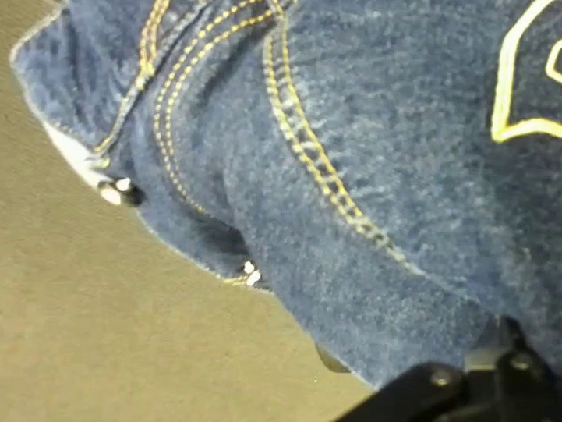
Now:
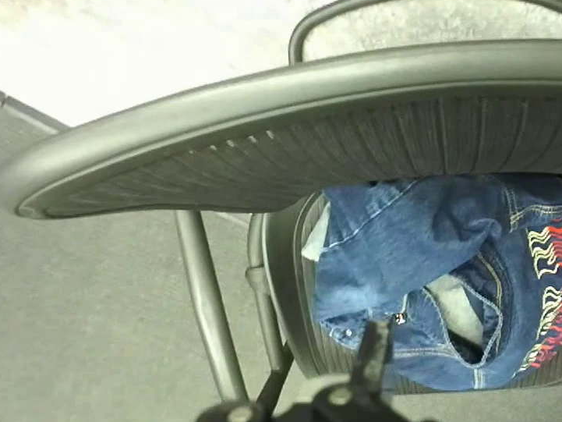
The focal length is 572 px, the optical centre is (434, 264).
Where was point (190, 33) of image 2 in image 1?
out of view
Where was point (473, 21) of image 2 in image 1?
out of view
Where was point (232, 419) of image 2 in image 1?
on the gripper
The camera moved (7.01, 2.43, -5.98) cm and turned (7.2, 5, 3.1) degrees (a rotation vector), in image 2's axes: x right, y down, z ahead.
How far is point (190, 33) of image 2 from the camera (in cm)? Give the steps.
Same point in image 1: out of view, so can't triangulate
Depth ≈ 109.0 cm
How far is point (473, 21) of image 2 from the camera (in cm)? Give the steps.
Same point in image 1: out of view, so can't triangulate
Depth ≈ 109.9 cm
